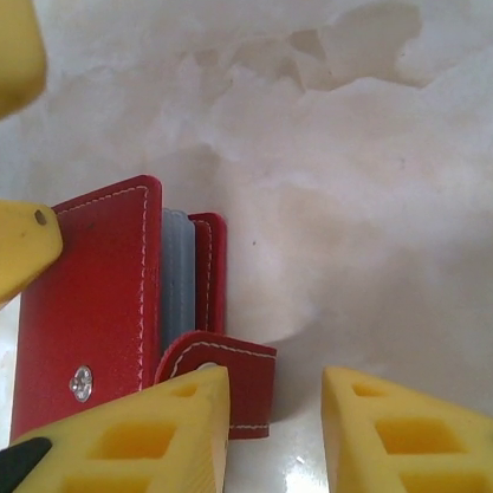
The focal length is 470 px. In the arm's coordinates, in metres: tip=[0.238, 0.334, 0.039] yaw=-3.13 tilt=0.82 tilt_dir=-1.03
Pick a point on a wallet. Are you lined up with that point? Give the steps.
Wallet: pixel (101, 339)
Where the gripper would land if it went straight down: (331, 375)
Offset right in the picture ~ -0.052 m
Offset up in the picture ~ 0.009 m
Picture right, in the arm's axes = (cos(yaw), sin(yaw)) = (cos(-3.13), sin(-3.13)) = (-1.000, -0.012)
Picture up, in the arm's axes = (-sin(yaw), cos(yaw)) = (0.012, -1.000)
Move = offset right * picture right + offset up * picture up = -0.052 * (-1.000, -0.012) + 0.009 * (0.012, -1.000) = (0.052, -0.008) m
New position = tip + move = (0.238, 0.334) + (0.052, -0.008) = (0.290, 0.326) m
Distance to move = sqrt(0.052**2 + (-0.008)**2) = 0.053 m
Lined up (within 0.02 m)? 0.053 >= 0.02, so no
